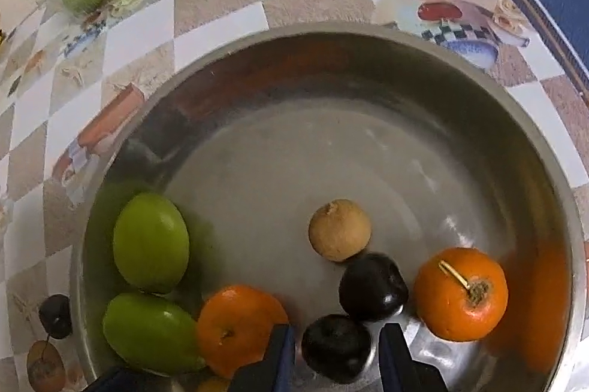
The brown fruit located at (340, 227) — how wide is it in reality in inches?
1.0 in.
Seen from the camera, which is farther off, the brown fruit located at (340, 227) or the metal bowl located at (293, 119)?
The metal bowl.
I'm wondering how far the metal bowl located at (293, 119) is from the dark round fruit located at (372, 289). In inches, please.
3.9 in.
